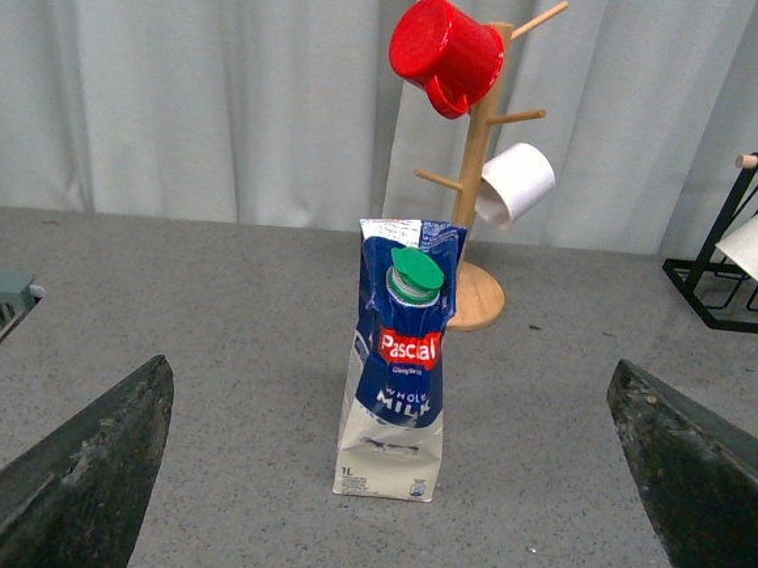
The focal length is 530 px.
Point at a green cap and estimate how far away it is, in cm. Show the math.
Location: (415, 278)
Opposite edges: (388, 275), (443, 275)
Span in the image = 443 - 388 = 55 px
Actual span ≈ 3.1 cm
Depth = focal length * actual span / span in the image = 530 * 3.1 / 55 = 29.9 cm
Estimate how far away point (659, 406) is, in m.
0.085
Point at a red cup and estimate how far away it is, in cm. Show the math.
Location: (451, 55)
Opposite edges: (404, 14), (487, 89)
Span in the image = sqrt((487 - 404)^2 + (89 - 14)^2) = 112 px
Actual span ≈ 9.2 cm
Depth = focal length * actual span / span in the image = 530 * 9.2 / 112 = 43.5 cm
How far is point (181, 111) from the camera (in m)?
0.646
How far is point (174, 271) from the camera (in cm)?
61.7
